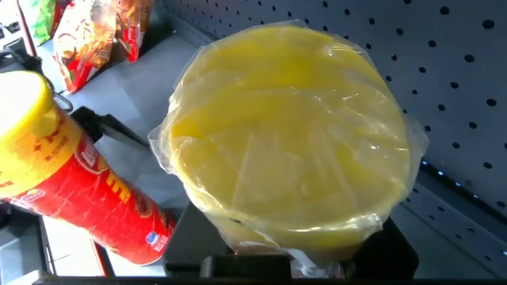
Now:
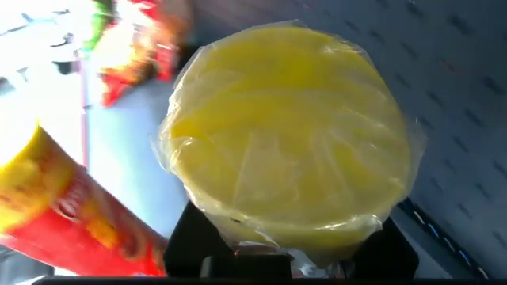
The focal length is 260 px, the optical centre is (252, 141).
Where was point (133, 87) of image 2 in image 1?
[98, 69]
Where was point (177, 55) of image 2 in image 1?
[141, 33]
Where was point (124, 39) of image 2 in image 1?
[85, 19]
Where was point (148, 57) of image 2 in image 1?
[114, 37]
